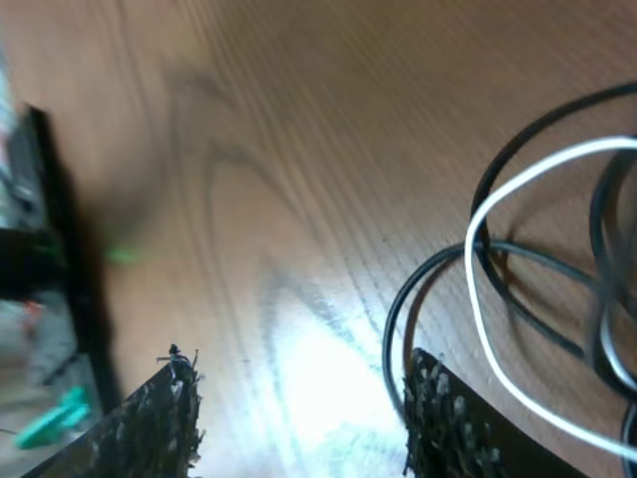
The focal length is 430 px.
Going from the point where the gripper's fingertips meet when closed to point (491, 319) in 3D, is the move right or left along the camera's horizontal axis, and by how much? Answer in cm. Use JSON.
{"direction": "right", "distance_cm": 8.5}

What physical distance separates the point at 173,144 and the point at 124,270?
0.11m

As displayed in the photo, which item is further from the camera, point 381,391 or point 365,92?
point 365,92

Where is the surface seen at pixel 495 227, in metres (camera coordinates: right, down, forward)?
(0.083, -0.005, 0.208)

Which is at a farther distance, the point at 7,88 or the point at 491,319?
the point at 7,88

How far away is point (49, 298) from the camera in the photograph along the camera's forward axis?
34.7 centimetres

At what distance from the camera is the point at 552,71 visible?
0.21 metres

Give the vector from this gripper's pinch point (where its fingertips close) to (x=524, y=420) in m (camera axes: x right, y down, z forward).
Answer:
(0.094, 0.043, 0.094)

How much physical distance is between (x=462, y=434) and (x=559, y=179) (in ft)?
0.55

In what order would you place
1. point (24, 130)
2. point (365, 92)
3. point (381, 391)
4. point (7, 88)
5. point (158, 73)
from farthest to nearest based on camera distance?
point (7, 88) → point (24, 130) → point (158, 73) → point (365, 92) → point (381, 391)

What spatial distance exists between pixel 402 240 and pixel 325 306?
2.26 inches

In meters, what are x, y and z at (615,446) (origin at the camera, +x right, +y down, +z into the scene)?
(0.114, 0.080, 0.172)

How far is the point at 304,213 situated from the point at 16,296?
0.845 ft

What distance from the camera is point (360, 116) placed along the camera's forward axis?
25.6 cm

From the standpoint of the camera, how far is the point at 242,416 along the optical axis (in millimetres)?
264

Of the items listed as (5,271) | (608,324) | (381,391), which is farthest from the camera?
(5,271)

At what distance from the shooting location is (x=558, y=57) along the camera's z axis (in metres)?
0.21

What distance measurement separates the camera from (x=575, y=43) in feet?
0.67

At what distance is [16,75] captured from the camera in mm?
533

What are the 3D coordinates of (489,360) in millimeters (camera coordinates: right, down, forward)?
(77, 55, 200)

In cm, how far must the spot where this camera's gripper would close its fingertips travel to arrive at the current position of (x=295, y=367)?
16.1

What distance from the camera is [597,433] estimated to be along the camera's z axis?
6.92 inches

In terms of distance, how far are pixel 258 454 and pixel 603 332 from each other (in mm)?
191

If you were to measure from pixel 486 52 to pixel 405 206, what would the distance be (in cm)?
8.8

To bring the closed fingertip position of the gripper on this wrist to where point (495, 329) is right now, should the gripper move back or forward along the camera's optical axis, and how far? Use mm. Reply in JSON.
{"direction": "forward", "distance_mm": 106}

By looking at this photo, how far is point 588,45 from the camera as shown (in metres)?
0.20
